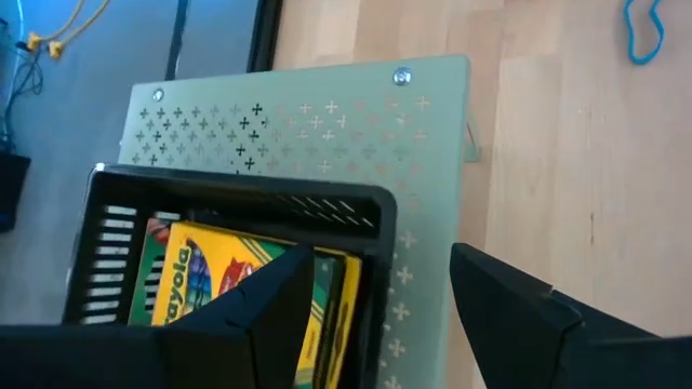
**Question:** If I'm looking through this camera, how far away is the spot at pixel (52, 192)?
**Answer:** Close to 76.3 in.

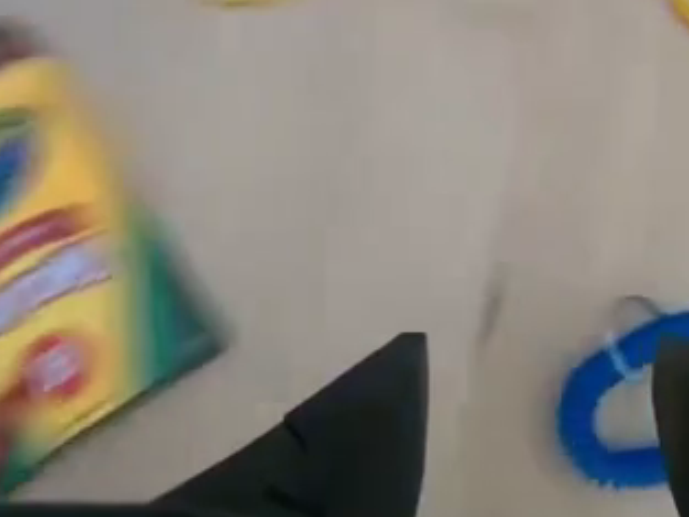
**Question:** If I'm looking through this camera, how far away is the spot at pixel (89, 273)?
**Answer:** Close to 8.0 in.

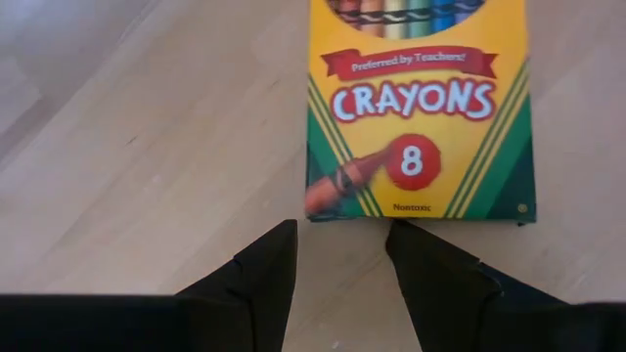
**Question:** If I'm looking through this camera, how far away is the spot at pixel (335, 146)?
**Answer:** Close to 4.0 in.

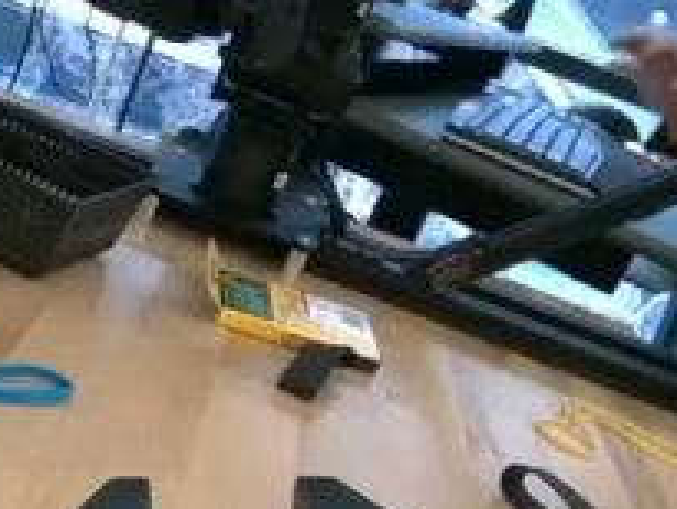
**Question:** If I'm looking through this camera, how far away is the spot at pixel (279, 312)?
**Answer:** Close to 25.2 in.

